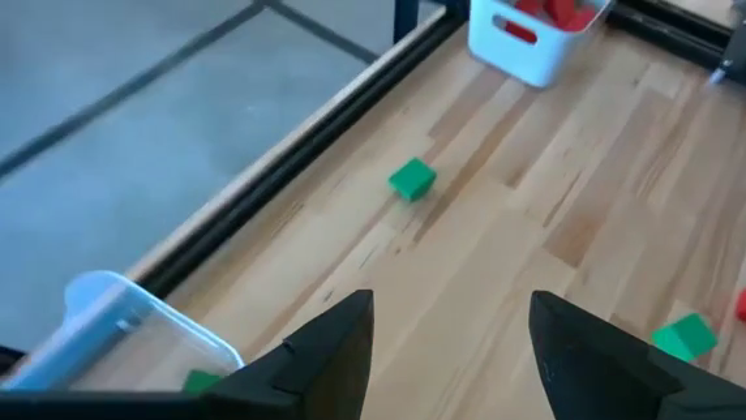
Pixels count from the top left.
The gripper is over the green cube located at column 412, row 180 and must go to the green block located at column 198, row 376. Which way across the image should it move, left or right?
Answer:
left
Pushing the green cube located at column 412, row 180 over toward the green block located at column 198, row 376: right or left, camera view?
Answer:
left
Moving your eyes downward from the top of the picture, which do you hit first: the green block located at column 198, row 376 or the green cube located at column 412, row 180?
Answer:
the green cube
